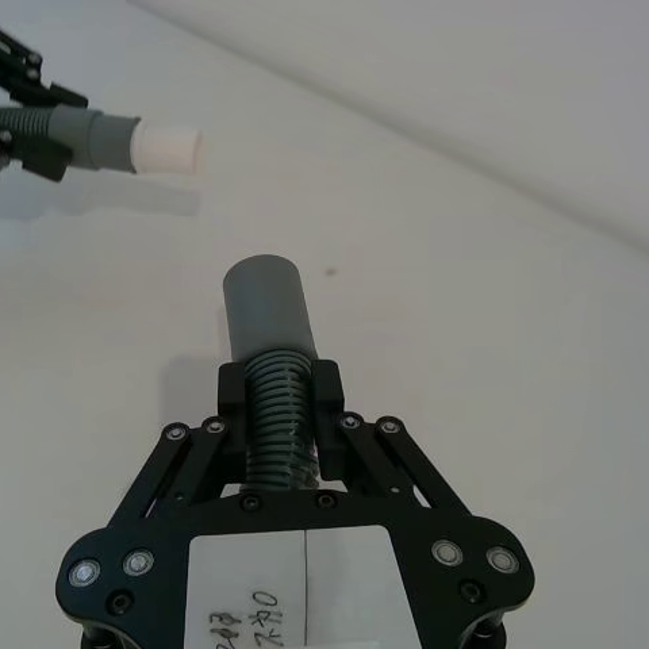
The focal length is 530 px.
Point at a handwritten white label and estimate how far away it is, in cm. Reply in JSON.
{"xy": [283, 595], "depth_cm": 10.2}
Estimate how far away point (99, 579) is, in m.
0.101
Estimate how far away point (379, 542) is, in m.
0.110
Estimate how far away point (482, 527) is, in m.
0.113
